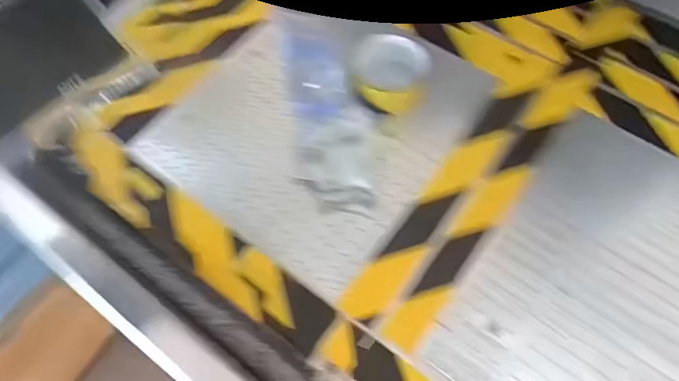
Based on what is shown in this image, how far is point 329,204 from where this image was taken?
474 mm

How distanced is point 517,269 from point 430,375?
132 millimetres

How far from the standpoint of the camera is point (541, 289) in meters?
0.44

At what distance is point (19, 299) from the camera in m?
0.51

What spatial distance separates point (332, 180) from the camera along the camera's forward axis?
0.48 meters

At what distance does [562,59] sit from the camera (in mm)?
559

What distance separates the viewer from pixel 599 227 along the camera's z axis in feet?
1.93

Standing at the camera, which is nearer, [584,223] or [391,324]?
[391,324]

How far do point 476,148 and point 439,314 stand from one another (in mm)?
186

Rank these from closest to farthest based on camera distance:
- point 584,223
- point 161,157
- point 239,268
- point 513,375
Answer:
point 513,375, point 239,268, point 161,157, point 584,223

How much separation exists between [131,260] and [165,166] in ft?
0.34

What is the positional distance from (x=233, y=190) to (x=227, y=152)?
4.8 cm

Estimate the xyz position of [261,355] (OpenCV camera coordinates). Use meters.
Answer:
(-0.073, 0.155, 0.436)

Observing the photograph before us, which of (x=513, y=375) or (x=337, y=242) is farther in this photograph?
(x=337, y=242)

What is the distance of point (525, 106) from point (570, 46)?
0.11 m

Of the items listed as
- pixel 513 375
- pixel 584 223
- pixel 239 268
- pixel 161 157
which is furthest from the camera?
pixel 584 223

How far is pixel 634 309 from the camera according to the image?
0.44 metres

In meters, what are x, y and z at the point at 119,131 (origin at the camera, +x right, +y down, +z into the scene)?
(-0.251, -0.068, 0.530)

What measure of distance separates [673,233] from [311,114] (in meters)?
0.42

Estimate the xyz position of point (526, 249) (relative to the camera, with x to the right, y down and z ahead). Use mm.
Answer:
(185, 58, 461)

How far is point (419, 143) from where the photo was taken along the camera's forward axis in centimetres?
51.6

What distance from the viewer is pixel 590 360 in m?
0.41
